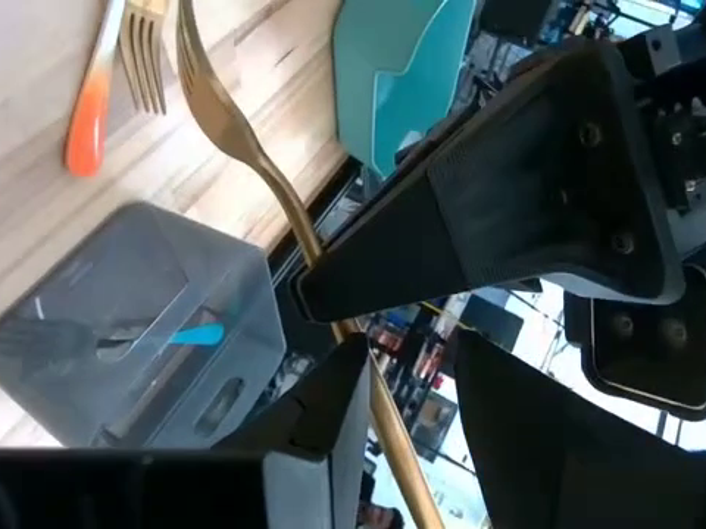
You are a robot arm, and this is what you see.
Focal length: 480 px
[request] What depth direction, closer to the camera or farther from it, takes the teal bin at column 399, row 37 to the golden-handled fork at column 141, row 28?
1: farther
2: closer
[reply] 2
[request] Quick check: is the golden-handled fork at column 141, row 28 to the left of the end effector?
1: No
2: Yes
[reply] 2
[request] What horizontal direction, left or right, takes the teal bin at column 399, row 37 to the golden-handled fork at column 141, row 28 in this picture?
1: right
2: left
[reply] 2
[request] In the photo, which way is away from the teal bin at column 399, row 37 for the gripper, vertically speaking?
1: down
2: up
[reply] 1
